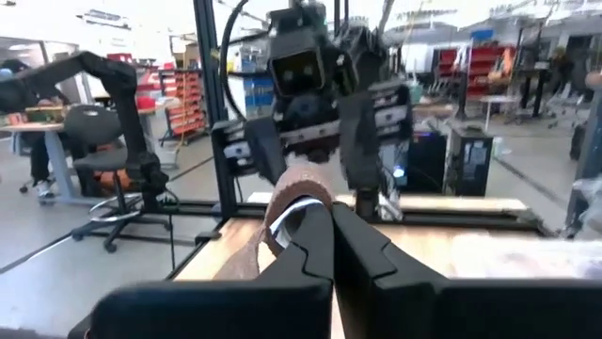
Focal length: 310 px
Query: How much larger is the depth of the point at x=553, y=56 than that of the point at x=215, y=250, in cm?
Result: 383.4
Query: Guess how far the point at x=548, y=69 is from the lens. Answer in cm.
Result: 455.9
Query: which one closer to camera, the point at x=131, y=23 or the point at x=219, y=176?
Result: point at x=219, y=176
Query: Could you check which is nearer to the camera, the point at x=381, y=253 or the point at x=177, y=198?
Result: point at x=381, y=253
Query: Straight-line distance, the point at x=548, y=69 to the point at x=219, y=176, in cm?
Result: 568.0
